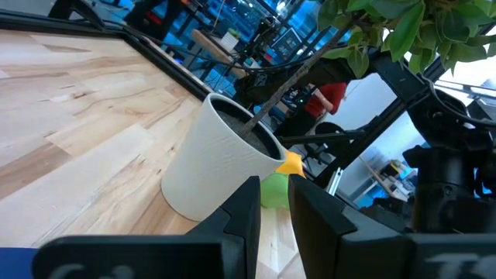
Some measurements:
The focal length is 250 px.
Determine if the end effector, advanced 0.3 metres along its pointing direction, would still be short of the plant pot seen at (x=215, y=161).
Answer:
No
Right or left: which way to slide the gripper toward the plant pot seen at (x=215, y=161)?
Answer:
Left
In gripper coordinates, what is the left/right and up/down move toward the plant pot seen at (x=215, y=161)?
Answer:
Left 0.050 metres; down 0.063 metres
